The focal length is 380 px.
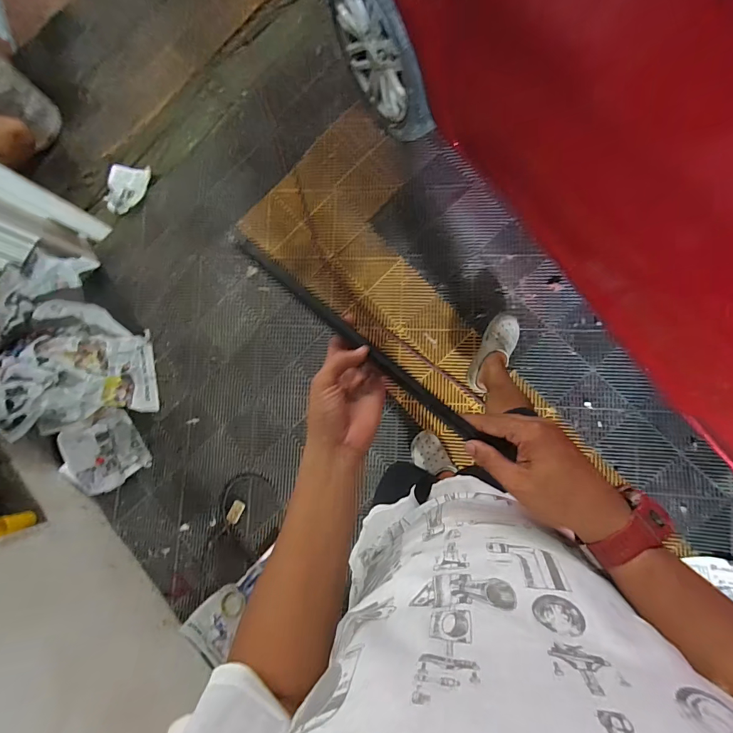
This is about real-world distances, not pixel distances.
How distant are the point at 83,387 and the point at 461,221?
152.3 cm

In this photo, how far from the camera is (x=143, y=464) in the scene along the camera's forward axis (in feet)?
4.918

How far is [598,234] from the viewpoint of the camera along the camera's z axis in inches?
37.40

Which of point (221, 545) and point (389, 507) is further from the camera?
point (221, 545)

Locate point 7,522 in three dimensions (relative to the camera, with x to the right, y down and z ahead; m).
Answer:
(-1.157, 0.502, 1.214)

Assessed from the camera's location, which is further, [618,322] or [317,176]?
[317,176]

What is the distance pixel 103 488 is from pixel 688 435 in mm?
2124

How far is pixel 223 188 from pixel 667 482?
1.985 meters

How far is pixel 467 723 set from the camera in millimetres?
193

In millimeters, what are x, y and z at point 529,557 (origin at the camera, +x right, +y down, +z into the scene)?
(141, 165, 325)

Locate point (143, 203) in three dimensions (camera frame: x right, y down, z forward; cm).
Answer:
(-95.7, -69.9, 161.4)

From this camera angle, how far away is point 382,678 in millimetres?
222

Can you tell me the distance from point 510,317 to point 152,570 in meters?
1.609

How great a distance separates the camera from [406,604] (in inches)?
11.92

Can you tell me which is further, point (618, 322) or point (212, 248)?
point (212, 248)

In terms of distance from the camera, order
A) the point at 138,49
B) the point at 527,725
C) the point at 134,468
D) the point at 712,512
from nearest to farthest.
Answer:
the point at 527,725
the point at 712,512
the point at 134,468
the point at 138,49

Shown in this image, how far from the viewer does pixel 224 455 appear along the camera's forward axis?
1.507 metres

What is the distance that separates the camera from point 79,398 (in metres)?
1.401

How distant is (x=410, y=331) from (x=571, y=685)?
127.0 centimetres

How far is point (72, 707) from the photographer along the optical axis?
0.994 meters

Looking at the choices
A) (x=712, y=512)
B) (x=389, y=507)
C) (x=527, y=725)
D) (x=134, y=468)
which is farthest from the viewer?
(x=134, y=468)

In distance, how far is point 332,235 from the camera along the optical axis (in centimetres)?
150.9

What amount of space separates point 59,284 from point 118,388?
0.423m
